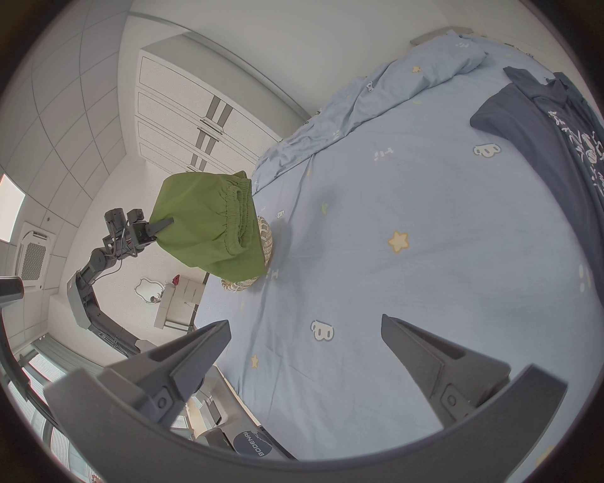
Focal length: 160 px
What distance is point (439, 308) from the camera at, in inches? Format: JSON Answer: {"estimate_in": 6.1}
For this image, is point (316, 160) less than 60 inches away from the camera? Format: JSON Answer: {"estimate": true}
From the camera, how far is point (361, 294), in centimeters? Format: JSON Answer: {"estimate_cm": 24.7}
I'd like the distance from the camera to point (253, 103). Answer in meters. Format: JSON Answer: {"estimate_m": 1.036}
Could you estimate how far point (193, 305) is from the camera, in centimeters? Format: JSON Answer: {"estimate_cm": 290.9}
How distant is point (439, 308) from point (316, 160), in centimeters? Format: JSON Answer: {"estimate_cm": 61.0}
